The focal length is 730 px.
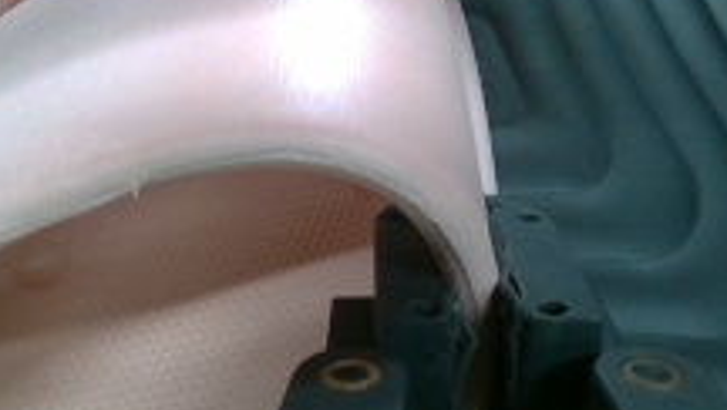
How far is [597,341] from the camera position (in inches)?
2.92

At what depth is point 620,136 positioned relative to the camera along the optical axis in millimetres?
220

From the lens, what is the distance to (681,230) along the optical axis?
206 millimetres

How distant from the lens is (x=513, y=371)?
0.077 m

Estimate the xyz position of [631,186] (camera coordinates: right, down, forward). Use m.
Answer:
(0.079, -0.005, 0.213)

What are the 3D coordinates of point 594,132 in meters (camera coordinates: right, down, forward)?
(0.070, -0.022, 0.221)

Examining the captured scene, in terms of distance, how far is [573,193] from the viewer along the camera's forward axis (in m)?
0.215

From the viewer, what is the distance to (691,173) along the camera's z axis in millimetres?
212

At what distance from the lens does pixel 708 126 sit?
0.216 metres

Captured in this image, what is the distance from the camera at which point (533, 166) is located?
221 millimetres

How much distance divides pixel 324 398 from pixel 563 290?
0.099 ft

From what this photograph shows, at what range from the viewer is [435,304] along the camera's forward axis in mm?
79

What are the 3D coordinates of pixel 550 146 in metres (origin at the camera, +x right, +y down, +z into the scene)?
(0.057, -0.018, 0.222)
